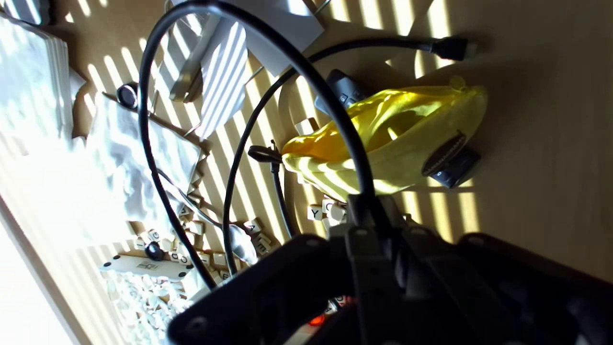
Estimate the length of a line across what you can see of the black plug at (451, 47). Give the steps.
Real size ≈ 4.2 cm
Edge pixels: (431, 44), (475, 52)
Size in the image = sqrt((475 - 431)^2 + (52 - 44)^2) = 45 px
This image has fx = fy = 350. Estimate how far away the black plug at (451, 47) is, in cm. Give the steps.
Depth = focal length * real size / size in the image = 350 * 4.2 / 45 = 32.7 cm
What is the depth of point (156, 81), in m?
0.438
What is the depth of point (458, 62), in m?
0.344
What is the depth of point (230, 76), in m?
0.417
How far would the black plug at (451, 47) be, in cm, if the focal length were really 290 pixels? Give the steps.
Depth = focal length * real size / size in the image = 290 * 4.2 / 45 = 27.1 cm
